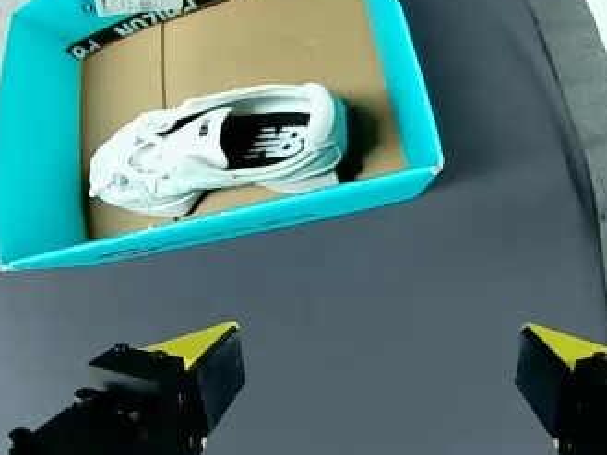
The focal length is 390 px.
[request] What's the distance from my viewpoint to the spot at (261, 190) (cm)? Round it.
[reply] around 39 cm
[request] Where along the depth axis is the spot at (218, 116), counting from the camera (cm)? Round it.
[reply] around 30 cm
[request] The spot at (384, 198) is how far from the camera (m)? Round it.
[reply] around 0.30 m
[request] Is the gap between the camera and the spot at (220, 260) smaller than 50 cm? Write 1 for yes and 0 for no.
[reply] 1
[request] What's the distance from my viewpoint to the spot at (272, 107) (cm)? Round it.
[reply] around 34 cm
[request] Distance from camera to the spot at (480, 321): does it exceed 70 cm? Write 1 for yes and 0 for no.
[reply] 0
